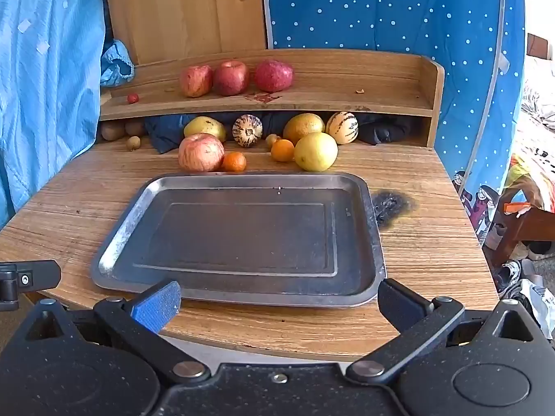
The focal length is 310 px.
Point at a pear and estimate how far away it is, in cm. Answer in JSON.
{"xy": [205, 127], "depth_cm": 47.8}
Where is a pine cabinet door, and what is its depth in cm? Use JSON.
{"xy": [177, 4], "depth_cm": 49.4}
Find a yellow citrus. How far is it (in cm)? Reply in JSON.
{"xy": [315, 152], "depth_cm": 39.6}
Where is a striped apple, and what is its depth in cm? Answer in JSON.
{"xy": [201, 152], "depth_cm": 41.3}
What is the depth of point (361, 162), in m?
0.443
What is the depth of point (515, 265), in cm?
101.1
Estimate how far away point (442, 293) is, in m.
0.251
